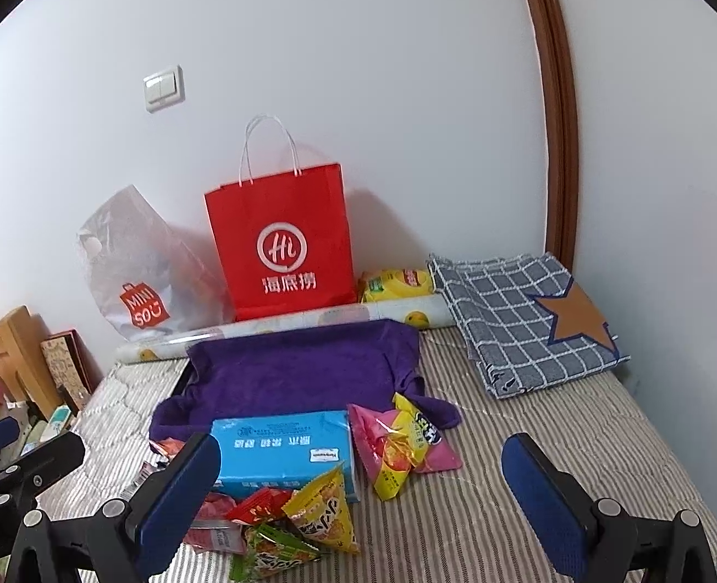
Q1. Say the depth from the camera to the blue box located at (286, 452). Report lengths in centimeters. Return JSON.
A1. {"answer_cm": 28.5}

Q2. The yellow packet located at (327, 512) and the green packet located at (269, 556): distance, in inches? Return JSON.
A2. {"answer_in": 2.5}

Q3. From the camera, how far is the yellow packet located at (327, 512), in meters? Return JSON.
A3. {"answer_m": 0.221}

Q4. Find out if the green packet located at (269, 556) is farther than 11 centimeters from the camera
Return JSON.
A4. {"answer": true}

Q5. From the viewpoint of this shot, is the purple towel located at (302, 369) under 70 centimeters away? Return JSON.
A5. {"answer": true}

